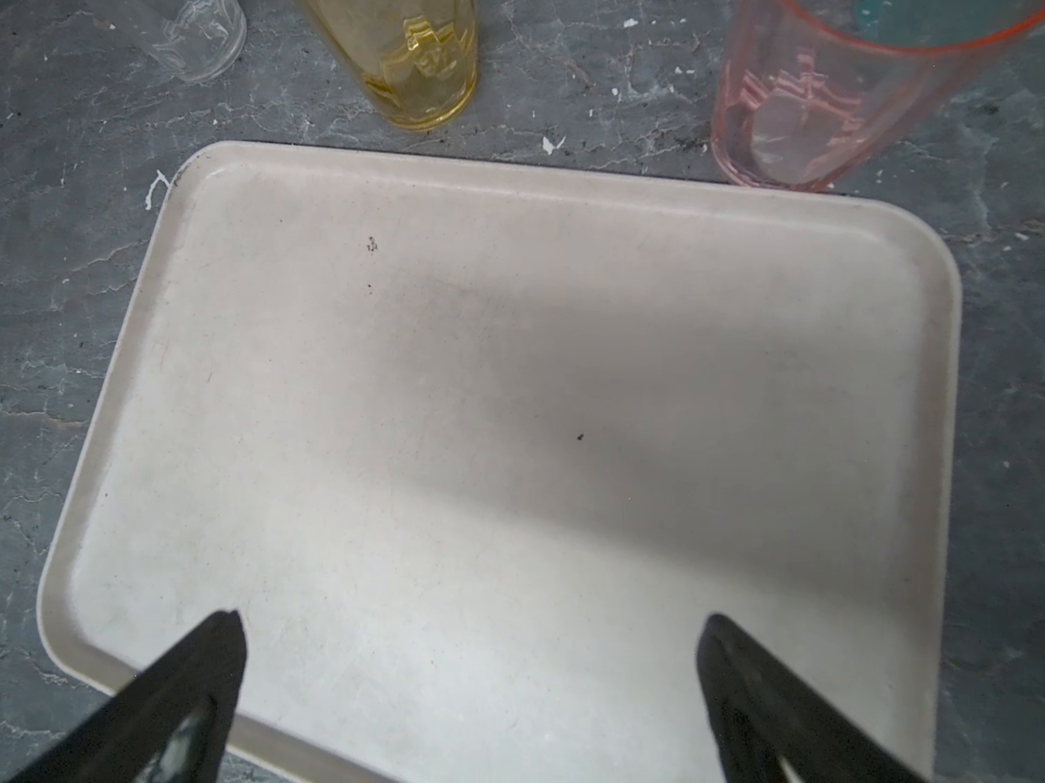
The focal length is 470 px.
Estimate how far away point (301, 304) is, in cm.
24.9
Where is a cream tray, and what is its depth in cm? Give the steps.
Position in the image: (482, 383)
Edges: (82, 452), (948, 506)
Size in the image = √((948 − 82)² + (506 − 452)²) = 868 px
Physical size ≈ 38.9 cm
Distance = focal length × physical size / size in the image = 470 × 38.9 / 868 = 21.1 cm
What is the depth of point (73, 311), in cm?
28.6
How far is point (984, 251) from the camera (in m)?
0.192
